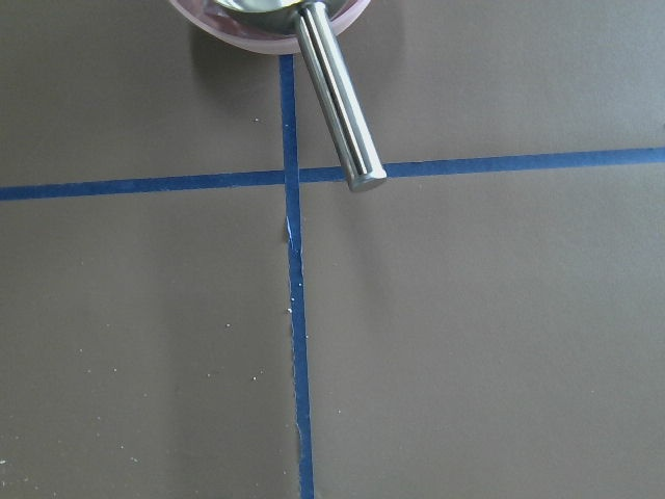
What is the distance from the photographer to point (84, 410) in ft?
1.165

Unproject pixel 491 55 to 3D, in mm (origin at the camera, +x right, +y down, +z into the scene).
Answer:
(108, -132, 328)

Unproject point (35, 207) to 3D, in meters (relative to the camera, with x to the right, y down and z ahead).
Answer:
(-0.219, -0.030, 0.353)

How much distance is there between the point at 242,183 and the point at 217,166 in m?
0.022

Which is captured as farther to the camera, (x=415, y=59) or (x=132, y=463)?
(x=132, y=463)

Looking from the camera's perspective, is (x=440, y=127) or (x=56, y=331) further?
(x=56, y=331)

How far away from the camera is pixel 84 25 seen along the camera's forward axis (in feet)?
1.137

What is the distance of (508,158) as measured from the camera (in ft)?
1.082

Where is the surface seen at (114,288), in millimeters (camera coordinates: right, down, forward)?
(-160, 30, 351)

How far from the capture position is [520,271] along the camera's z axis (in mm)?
331

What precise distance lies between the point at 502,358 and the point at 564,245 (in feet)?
0.290

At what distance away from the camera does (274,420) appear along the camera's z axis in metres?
0.346

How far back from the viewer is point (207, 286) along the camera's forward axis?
13.62 inches

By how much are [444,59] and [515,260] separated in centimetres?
14.7

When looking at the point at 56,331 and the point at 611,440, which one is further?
the point at 56,331

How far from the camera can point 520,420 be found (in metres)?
0.334

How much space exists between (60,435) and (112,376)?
6.1 cm

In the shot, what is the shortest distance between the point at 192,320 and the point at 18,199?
15.8 cm

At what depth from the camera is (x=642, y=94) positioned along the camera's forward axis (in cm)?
32.3

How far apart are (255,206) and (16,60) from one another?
0.208 meters

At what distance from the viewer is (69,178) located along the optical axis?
351 millimetres
